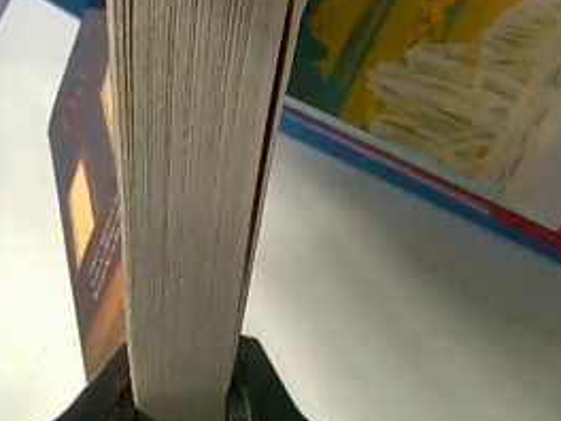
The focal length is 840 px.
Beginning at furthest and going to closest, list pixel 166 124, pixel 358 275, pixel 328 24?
pixel 358 275
pixel 328 24
pixel 166 124

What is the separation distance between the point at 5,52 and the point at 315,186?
1.084 ft

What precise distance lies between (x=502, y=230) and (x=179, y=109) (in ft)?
0.651

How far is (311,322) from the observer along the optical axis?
0.314m

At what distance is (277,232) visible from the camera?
0.342 meters

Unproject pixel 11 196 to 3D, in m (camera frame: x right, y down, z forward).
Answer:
(-0.163, -0.008, 0.499)

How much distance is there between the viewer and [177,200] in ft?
0.314

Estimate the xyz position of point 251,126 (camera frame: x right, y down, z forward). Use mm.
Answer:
(-3, -9, 93)

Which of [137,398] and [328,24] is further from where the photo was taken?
[328,24]

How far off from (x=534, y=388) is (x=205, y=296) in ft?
0.575

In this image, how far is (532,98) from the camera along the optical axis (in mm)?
198

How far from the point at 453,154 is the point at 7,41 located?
17.69 inches

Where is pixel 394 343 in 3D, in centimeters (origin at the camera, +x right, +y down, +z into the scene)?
(3.8, 4.5, 28.7)

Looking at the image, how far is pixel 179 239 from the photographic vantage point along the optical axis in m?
0.098

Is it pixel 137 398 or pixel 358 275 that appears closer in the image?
pixel 137 398

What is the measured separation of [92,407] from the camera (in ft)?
0.343

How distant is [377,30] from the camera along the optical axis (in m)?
0.237

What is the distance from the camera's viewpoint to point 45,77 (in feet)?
1.708

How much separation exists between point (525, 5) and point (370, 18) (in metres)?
0.048

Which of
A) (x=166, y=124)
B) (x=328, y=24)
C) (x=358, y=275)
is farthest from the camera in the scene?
(x=358, y=275)

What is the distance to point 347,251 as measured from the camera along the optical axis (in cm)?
31.4

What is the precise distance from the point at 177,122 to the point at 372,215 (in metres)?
0.226
